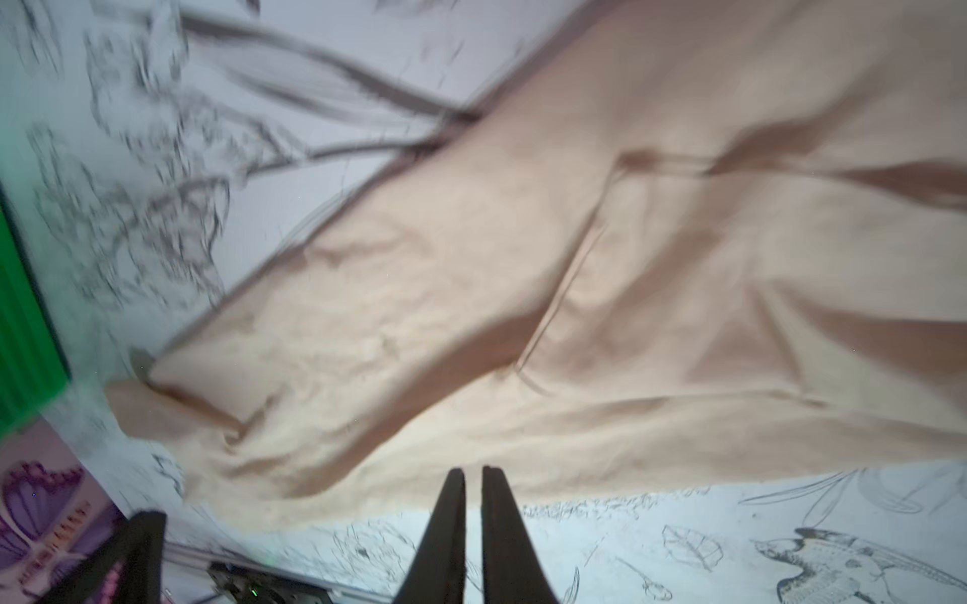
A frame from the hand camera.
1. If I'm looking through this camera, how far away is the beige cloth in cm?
15.4 centimetres.
